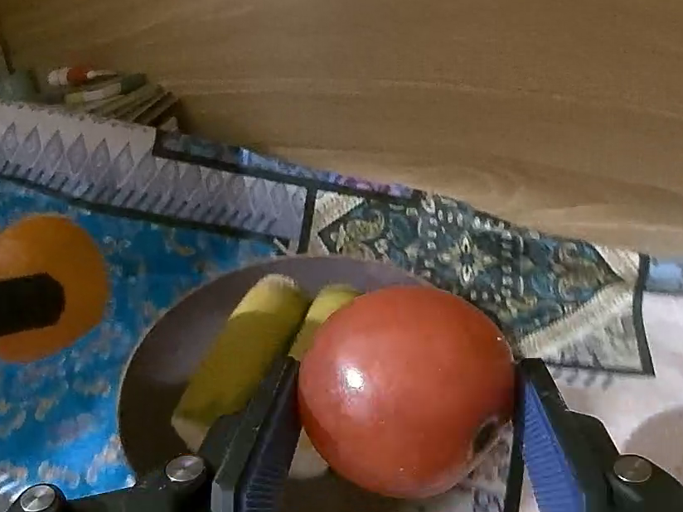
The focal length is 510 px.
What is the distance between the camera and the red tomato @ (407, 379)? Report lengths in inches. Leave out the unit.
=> 3.7
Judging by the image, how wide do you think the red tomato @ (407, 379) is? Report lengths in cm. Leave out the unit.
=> 4.3
